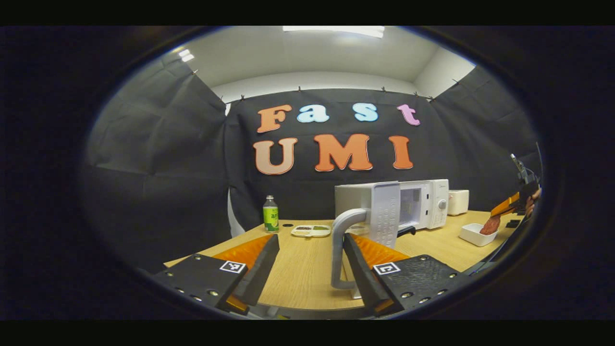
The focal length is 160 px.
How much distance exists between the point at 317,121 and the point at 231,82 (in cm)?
206.9

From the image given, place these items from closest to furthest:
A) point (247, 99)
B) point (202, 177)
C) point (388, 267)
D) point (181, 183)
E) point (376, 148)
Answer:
point (388, 267), point (181, 183), point (202, 177), point (376, 148), point (247, 99)

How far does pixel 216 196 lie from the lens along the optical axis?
3.059ft

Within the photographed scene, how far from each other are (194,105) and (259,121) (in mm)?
590

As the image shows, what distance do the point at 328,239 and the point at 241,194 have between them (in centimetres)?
79.2

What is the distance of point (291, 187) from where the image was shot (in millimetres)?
1044

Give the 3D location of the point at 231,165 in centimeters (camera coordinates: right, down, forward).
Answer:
(-58.9, -8.6, 109.5)

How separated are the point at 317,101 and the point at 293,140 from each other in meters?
0.469

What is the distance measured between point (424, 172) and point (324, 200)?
842 millimetres

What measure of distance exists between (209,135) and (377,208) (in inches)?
48.24

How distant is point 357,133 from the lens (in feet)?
3.432

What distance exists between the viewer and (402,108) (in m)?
1.065

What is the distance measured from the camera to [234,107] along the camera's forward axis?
1.271 m

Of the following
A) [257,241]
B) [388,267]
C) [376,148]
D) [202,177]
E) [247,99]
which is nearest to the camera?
[388,267]

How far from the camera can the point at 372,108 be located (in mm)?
1077

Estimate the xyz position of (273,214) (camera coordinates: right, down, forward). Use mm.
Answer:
(-144, 188, 618)

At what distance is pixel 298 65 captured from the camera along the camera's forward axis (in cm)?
185.7

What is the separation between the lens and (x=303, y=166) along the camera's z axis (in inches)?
41.21

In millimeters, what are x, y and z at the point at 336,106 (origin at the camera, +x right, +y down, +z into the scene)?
(240, -638, 1122)

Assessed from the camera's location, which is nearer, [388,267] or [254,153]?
[388,267]

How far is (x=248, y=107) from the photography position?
1245 mm

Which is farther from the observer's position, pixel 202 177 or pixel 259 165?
pixel 259 165
